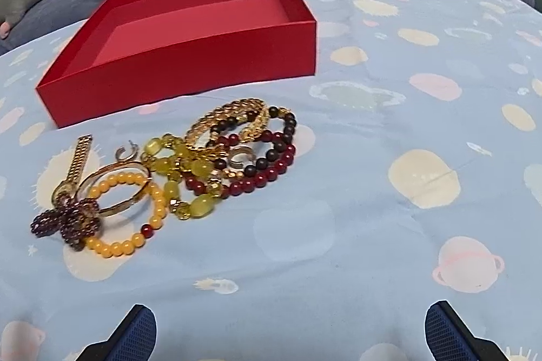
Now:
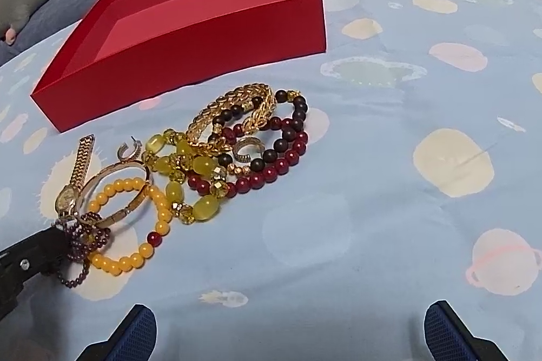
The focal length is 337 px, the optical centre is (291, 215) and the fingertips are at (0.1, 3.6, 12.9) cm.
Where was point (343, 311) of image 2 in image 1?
[324, 300]
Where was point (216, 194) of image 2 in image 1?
[212, 194]
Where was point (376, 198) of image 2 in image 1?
[355, 205]
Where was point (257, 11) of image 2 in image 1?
[254, 33]
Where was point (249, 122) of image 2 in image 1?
[245, 132]
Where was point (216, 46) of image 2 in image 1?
[215, 62]
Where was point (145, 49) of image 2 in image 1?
[146, 58]
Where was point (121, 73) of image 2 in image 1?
[121, 78]
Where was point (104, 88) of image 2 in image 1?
[104, 90]
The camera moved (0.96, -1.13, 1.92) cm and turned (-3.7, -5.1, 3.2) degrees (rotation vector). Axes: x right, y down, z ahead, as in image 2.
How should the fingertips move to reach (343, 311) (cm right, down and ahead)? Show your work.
Match in image 1: (324, 300)
Lens distortion: small
Without the rotation = (324, 300) rotated by (3.7, 5.1, -3.2) degrees = (358, 275)
Disparity in y = 275 - 311 = -36 px
Pixels from centre = 275 - 215 = 60 px
Depth = (focal length * move down - pixels from centre * move ahead) / disparity = (337 * (-1.13) - 60 * 1.92) / (-36) = (-380.81 - 115.2) / (-36) = -496.01 / (-36) = 13.8 cm
Right of the camera = (x - centre x) * depth / focal length = (343 - 291) * 13.8 / 337 = 2.1 cm
Down from the camera = (y - centre y) * depth / focal length = (311 - 215) * 13.8 / 337 = 3.9 cm
Offset = (right, down, depth) - fingertips = (2.1, 3.9, 13.8) - (0.1, 3.6, 12.9) = (2.0, 0.3, 0.9) cm
Between the fingers? maybe
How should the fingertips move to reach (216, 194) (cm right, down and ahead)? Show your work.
Match in image 1: (212, 194)
Lens distortion: small
Without the rotation = (212, 194) rotated by (3.7, 5.1, -3.2) degrees = (241, 176)
Disparity in x = 241 - 216 = 25 px
Pixels from centre = 241 - 291 = -50 px
Depth = (focal length * move right - pixels from centre * move ahead) / disparity = (337 * 0.96 - (-50) * 1.92) / 25 = (323.52 - (-96)) / 25 = 419.52 / 25 = 16.8 cm
Right of the camera = (x - centre x) * depth / focal length = (216 - 291) * 16.8 / 337 = -3.7 cm
Down from the camera = (y - centre y) * depth / focal length = (194 - 215) * 16.8 / 337 = -1.0 cm
Offset = (right, down, depth) - fingertips = (-3.7, -1.0, 16.8) - (0.1, 3.6, 12.9) = (-3.8, -4.6, 3.9) cm
Between the fingers? no
